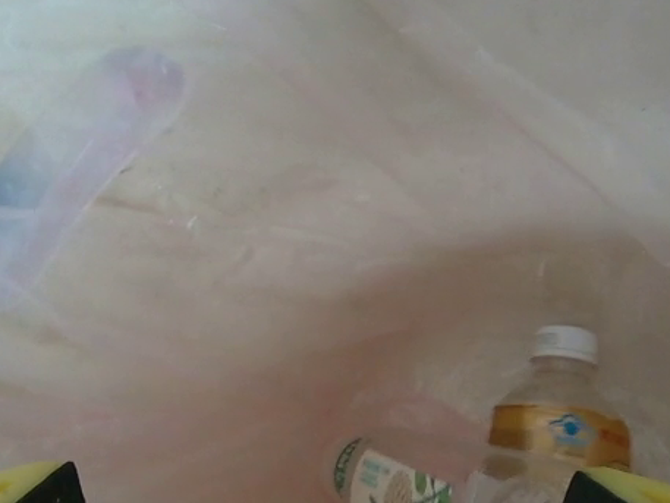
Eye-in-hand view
For point (480, 12) and point (271, 269), which is farther from the camera?
Answer:
point (271, 269)
Compare the depth of point (34, 195) and the thin bag located at (289, 228). Which is farther?
Answer:
thin bag located at (289, 228)
point (509, 27) further than 10 cm from cam
Return a boolean.
Answer:
True
